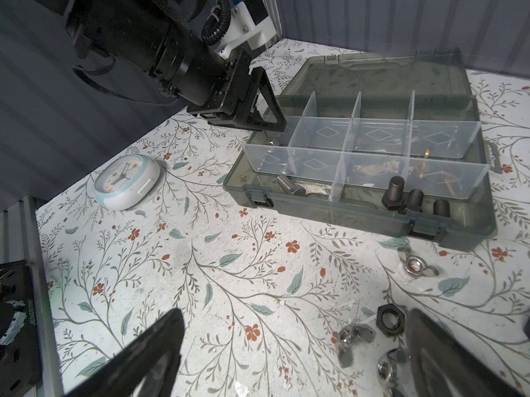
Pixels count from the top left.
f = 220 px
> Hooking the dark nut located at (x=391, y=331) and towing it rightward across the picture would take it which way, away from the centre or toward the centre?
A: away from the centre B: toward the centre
A: away from the centre
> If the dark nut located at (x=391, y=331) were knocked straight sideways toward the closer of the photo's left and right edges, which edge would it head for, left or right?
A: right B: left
A: right
